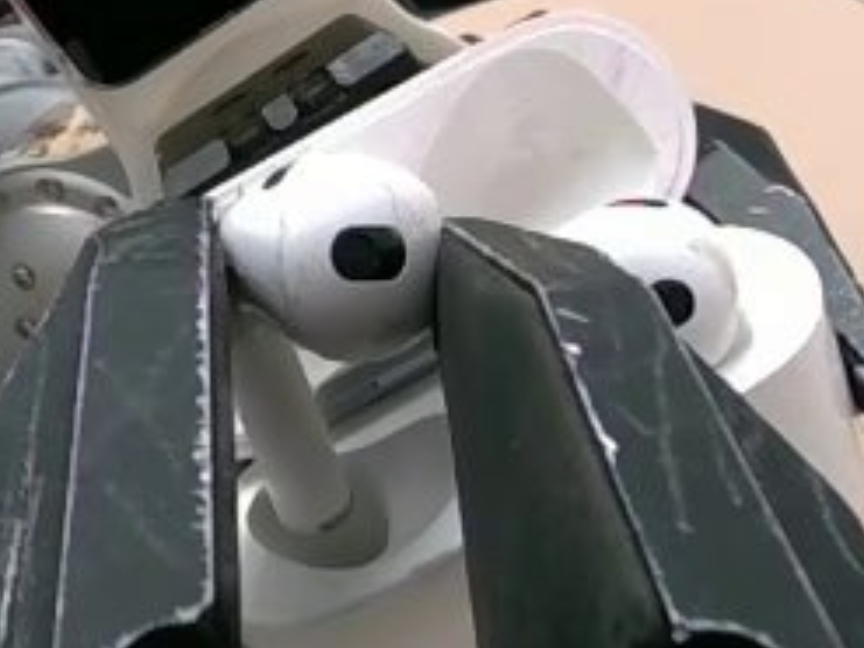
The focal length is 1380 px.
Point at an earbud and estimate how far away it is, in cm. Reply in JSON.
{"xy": [334, 243], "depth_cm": 10.0}
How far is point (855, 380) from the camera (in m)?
0.121
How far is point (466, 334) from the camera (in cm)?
9.4
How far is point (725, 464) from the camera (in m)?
0.067
